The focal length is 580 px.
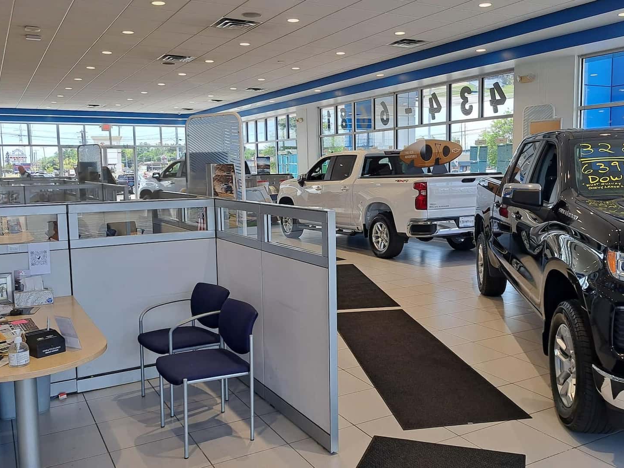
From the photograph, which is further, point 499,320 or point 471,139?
point 471,139

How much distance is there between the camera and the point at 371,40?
10.5 metres

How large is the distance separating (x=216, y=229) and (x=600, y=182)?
282cm

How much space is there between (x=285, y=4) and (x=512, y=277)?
5.31m

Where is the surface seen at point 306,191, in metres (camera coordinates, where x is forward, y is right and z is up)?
(10.84, -0.11, 0.79)

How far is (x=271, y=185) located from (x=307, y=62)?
350cm

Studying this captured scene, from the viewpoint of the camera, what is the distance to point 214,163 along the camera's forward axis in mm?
5244

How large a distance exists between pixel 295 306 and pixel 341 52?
361 inches

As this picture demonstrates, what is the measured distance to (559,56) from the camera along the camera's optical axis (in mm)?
10044

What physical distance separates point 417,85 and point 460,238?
216 inches

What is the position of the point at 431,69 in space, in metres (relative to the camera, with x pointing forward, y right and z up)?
(12.57, 2.60, 3.58)

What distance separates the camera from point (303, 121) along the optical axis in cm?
1913

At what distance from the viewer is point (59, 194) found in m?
8.71

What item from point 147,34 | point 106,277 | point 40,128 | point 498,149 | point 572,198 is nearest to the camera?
point 572,198

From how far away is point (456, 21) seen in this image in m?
9.32

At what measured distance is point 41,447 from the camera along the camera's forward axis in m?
3.40

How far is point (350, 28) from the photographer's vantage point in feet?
31.2

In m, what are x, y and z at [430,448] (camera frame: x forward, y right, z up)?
(3.19, 0.65, -1.19)

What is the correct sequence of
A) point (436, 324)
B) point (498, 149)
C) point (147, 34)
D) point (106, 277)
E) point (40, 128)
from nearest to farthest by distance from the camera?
point (106, 277) < point (436, 324) < point (147, 34) < point (498, 149) < point (40, 128)

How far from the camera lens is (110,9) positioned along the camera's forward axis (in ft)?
27.1

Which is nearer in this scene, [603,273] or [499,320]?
[603,273]

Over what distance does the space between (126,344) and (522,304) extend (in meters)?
4.09
